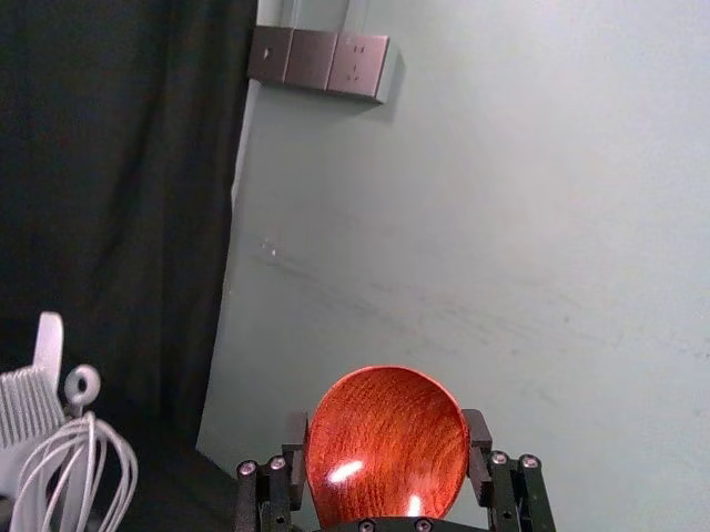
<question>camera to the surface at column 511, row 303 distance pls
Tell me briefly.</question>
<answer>It's roughly 61 centimetres from the lens.</answer>
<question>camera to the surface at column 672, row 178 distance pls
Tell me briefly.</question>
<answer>It's roughly 51 centimetres from the lens.</answer>
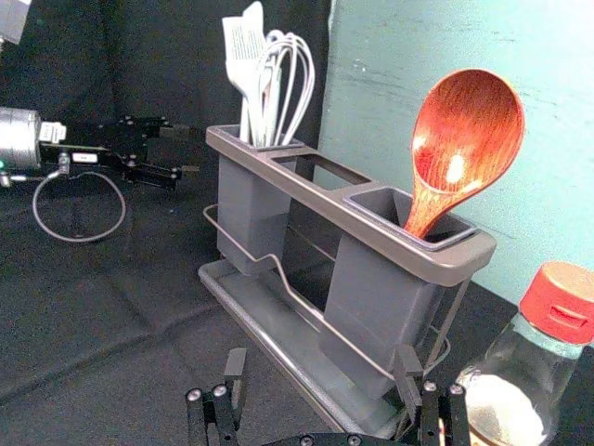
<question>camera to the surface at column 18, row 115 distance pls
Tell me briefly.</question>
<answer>It's roughly 33 centimetres from the lens.</answer>
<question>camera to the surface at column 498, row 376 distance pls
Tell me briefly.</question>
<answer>It's roughly 18 centimetres from the lens.</answer>
